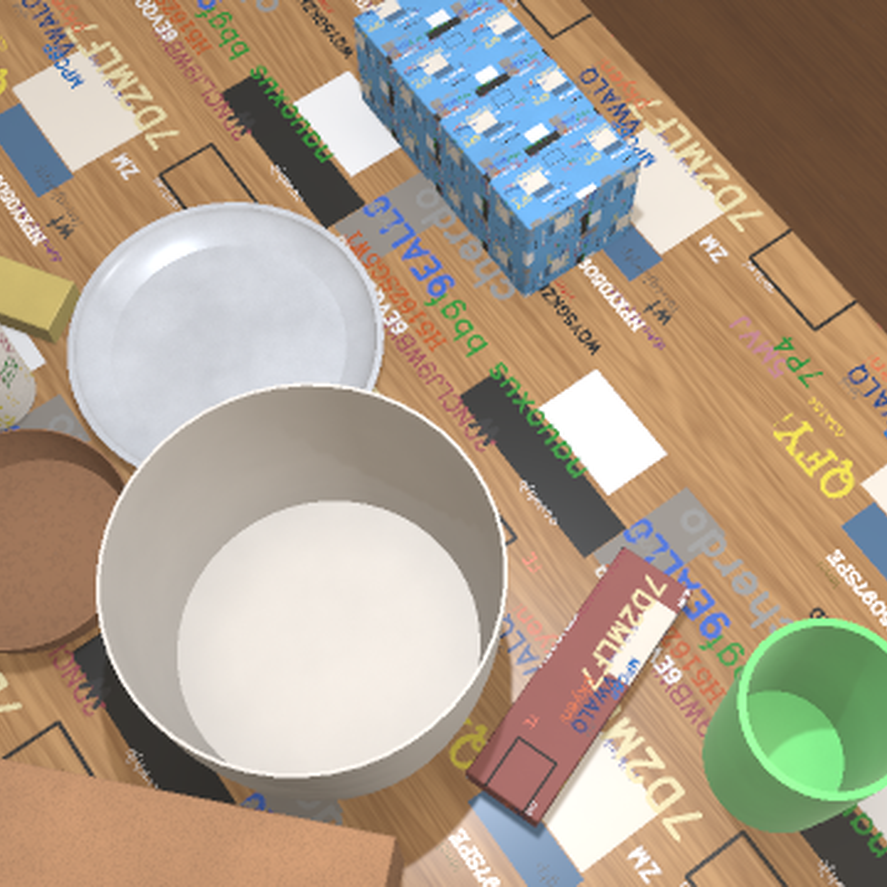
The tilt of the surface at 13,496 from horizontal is 0°.
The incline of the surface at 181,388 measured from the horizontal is 0°.
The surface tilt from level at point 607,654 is 0°.
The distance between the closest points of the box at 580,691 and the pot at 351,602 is 17 millimetres.
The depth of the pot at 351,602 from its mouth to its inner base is 148 millimetres.
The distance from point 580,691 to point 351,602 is 148 millimetres.
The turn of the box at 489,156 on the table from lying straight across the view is 55°.
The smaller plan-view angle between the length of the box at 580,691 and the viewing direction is 38°.
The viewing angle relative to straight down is 22°.
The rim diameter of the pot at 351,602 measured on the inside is 202 millimetres.
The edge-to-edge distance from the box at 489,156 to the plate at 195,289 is 77 millimetres.
